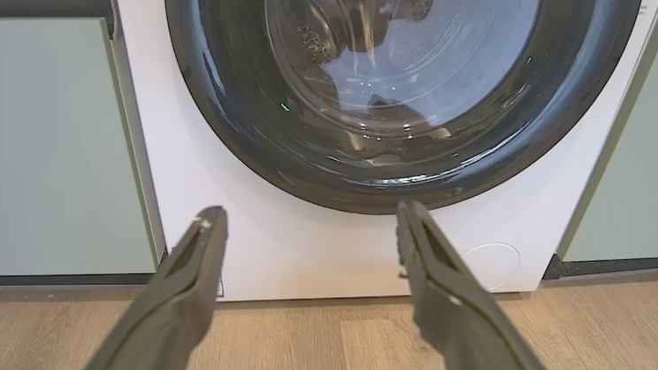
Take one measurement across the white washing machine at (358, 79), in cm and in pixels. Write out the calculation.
Real size ≈ 60.4 cm
Opposite edges: (133, 79), (630, 79)
Apparent size = 630 - 133 = 497 px
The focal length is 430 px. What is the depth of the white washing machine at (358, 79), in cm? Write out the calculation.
Depth = focal length · real size / apparent size = 430 · 60.4 / 497 = 52.3 cm
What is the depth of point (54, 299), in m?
0.73
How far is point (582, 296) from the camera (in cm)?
77.4
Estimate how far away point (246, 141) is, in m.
0.51
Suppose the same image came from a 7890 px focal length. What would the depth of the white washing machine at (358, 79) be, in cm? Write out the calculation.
Depth = focal length · real size / apparent size = 7890 · 60.4 / 497 = 958.9 cm
